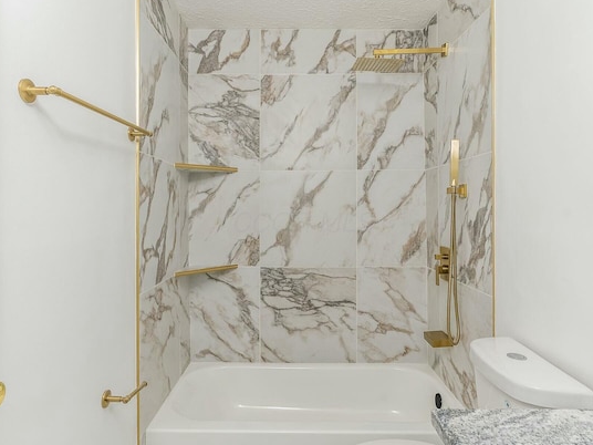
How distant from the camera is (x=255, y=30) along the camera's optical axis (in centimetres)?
249

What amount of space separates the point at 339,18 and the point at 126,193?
60.1 inches

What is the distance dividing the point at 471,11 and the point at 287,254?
149 centimetres

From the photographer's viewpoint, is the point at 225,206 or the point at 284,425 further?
the point at 225,206

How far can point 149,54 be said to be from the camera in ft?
5.79

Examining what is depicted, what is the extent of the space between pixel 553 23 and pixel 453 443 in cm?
115

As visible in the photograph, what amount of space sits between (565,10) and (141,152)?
4.64 ft

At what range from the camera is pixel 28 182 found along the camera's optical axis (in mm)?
941

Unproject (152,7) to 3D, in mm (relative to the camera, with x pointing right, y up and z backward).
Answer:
(-591, 882, -1798)

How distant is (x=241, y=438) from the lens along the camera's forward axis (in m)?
1.68

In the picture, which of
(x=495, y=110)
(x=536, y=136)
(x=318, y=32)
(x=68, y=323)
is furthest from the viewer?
(x=318, y=32)

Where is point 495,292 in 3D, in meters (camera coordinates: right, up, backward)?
(0.72, -0.25, -1.57)

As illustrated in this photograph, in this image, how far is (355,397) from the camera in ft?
7.86

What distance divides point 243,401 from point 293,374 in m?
0.31

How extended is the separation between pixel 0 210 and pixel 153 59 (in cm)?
116

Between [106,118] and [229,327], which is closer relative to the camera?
[106,118]

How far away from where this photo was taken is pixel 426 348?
247cm

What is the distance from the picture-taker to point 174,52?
218 centimetres

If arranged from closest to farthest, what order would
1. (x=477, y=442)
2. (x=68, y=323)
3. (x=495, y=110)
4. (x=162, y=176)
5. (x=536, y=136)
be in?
(x=477, y=442) < (x=68, y=323) < (x=536, y=136) < (x=495, y=110) < (x=162, y=176)

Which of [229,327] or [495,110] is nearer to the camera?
[495,110]

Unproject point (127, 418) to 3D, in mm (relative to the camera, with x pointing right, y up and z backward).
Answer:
(-583, -678, -1521)

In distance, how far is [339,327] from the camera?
251 centimetres

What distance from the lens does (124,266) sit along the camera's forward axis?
1465 millimetres
